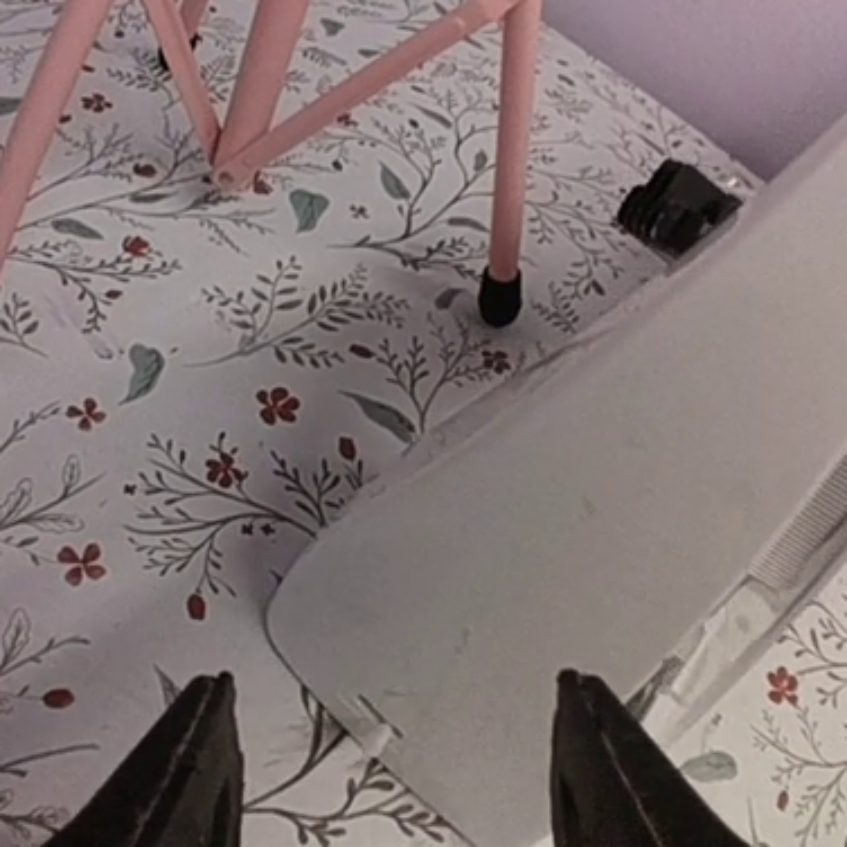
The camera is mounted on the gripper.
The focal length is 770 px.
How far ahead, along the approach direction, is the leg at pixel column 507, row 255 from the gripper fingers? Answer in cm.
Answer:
24.2
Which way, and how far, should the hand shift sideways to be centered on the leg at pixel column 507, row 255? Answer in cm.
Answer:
4.7 to the right
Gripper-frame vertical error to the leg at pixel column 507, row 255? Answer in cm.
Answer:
2.6 down
